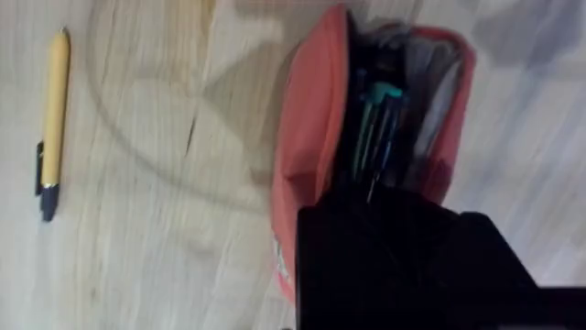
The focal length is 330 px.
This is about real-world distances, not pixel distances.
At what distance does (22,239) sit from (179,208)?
0.430 feet

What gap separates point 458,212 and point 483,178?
0.035 metres

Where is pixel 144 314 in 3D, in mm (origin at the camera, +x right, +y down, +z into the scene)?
(-135, 135, 307)

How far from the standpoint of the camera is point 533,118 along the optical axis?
0.875ft

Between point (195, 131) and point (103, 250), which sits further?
point (103, 250)

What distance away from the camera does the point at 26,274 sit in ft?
0.934

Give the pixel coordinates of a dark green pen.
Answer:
(377, 128)

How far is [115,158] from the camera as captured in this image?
0.835 feet

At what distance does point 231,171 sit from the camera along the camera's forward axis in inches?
10.41

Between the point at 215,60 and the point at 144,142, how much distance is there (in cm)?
8.2

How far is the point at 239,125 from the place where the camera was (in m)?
0.252

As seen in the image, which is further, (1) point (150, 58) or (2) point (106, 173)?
(2) point (106, 173)

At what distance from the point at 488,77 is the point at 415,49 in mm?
87

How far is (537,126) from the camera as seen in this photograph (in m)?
0.269

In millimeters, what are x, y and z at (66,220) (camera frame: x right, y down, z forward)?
(-181, 42, 270)

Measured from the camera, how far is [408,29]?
0.211 m

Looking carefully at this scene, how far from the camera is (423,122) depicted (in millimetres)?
199
